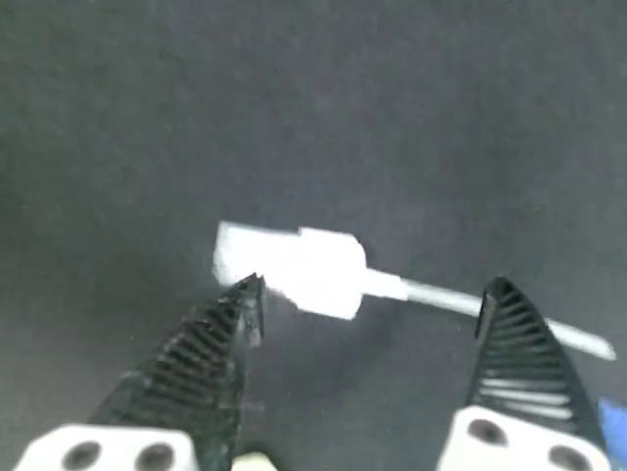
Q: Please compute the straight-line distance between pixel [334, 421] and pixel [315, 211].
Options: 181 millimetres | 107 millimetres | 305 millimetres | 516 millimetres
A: 107 millimetres
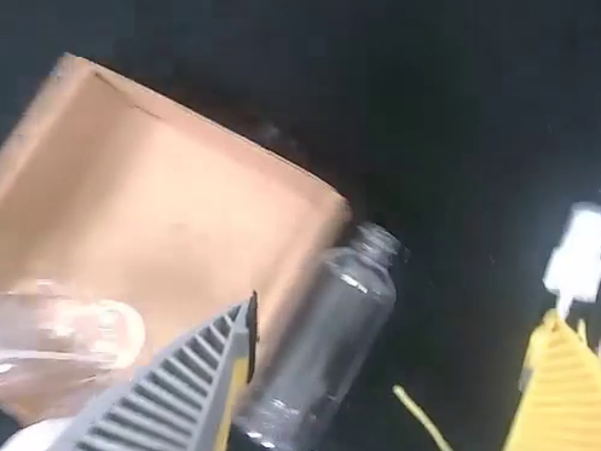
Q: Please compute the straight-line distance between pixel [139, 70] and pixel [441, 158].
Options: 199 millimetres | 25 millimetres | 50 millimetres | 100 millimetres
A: 199 millimetres
